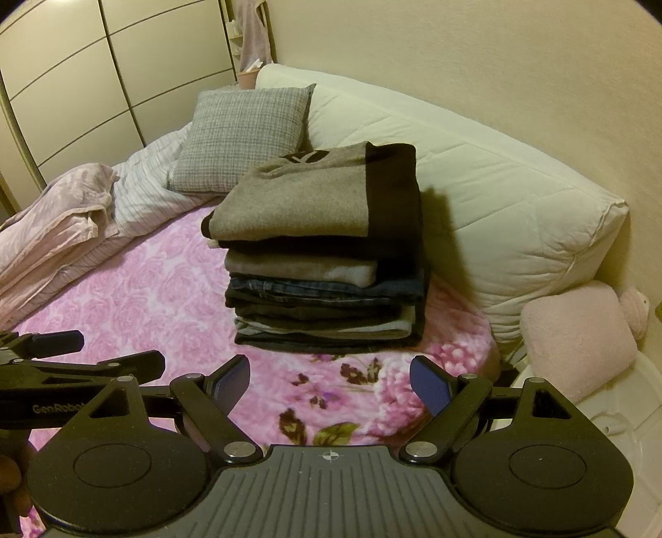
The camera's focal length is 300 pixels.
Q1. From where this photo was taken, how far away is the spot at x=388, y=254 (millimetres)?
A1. Approx. 402 millimetres

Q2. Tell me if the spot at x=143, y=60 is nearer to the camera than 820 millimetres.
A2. No

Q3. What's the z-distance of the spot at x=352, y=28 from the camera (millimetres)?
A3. Approx. 724 millimetres

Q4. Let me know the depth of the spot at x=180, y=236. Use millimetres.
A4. Approx. 832 millimetres

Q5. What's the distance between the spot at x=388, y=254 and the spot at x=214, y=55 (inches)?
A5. Approx. 84.2 inches

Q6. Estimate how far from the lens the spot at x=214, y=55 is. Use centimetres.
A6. Approx. 162.1 centimetres

